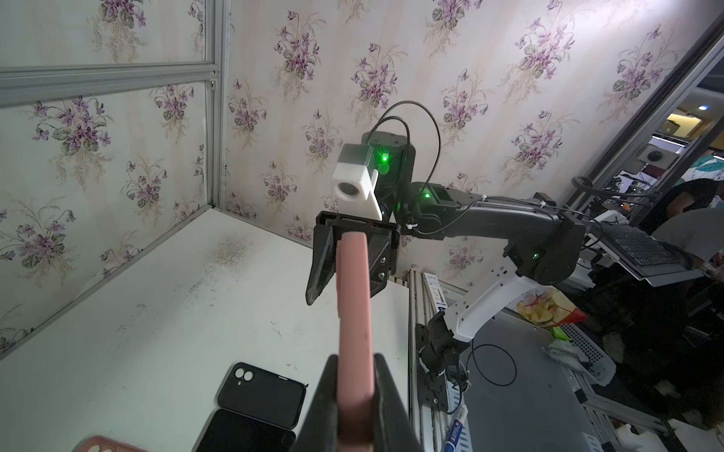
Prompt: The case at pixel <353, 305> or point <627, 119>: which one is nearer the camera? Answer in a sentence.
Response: That would be the case at pixel <353, 305>.

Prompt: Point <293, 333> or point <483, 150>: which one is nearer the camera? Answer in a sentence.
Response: That would be point <293, 333>.

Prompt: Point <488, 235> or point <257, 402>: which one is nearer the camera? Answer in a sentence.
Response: That would be point <488, 235>.

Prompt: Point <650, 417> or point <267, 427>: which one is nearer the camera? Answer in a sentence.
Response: That would be point <267, 427>.

